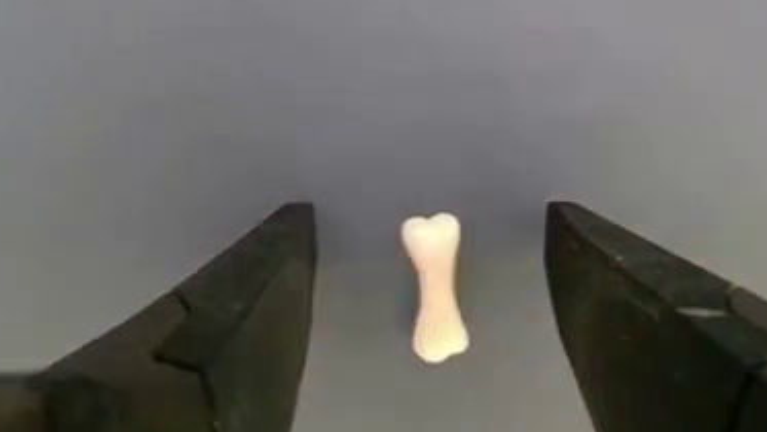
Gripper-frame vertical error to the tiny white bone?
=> Up 0.001m
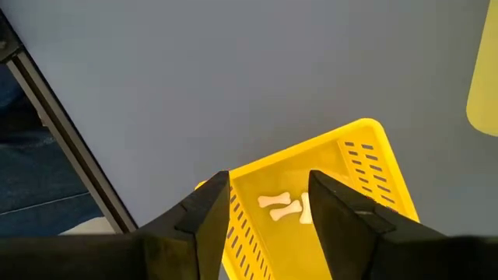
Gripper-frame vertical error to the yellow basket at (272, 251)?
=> Down 0.106m
